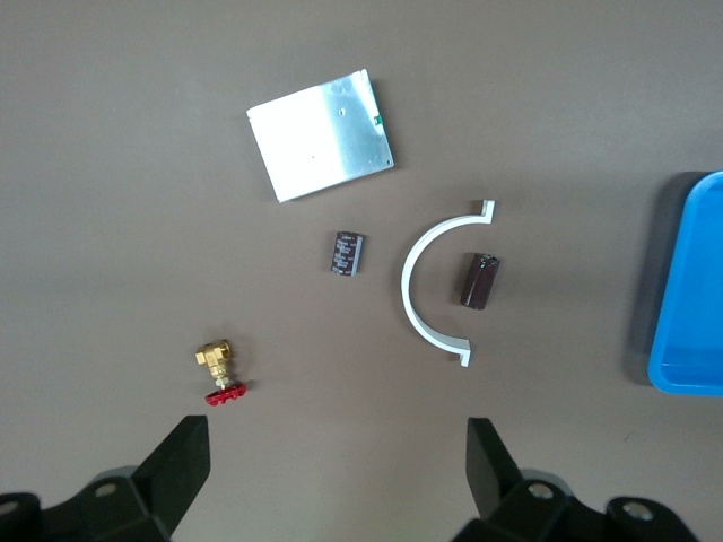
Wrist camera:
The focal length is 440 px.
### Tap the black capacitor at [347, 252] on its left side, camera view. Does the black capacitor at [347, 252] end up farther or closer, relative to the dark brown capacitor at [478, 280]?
Closer.

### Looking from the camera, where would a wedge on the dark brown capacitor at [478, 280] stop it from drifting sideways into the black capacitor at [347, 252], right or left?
Left.

